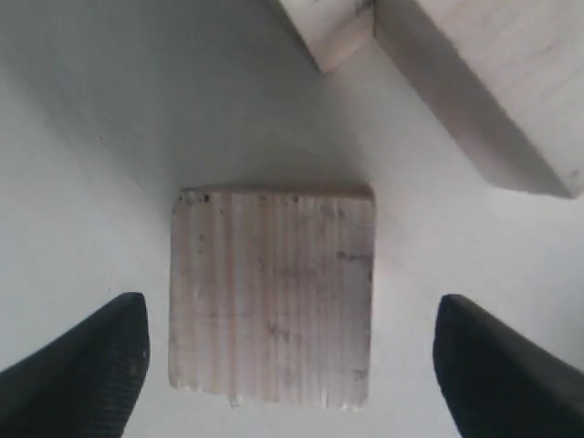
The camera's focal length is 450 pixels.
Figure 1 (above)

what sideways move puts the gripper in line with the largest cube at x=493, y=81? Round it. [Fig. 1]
right by 4 centimeters
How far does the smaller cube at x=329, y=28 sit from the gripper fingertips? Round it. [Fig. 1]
7 centimeters
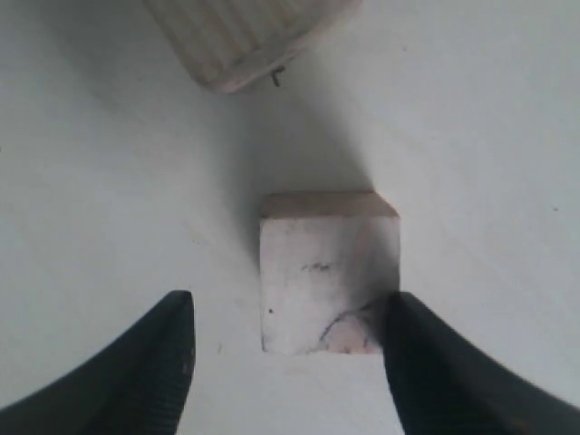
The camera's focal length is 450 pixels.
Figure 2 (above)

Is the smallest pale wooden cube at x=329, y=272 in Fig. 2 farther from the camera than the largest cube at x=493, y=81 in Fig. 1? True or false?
true
